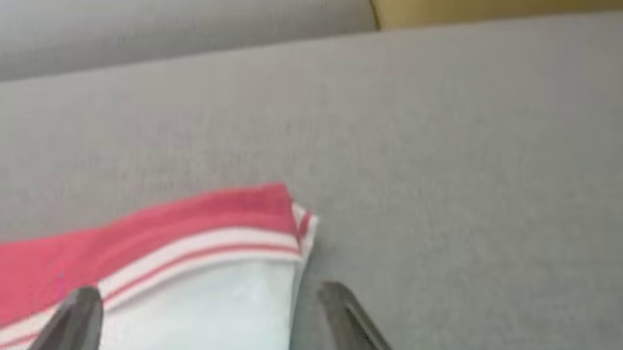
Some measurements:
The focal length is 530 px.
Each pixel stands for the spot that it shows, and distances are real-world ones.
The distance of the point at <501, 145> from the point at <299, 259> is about 14.1 cm.
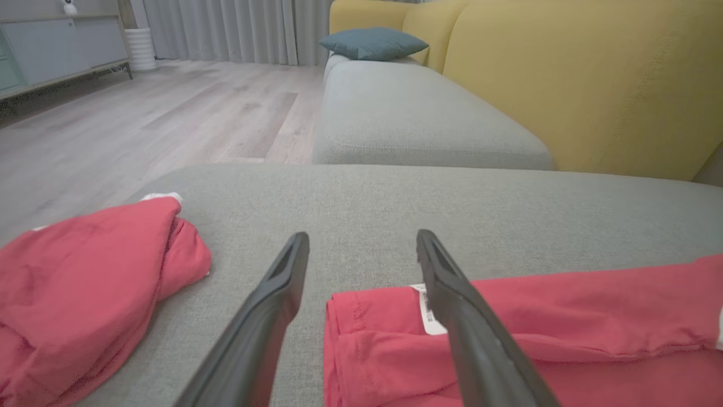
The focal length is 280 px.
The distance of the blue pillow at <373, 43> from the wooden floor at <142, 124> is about 134.4 cm.
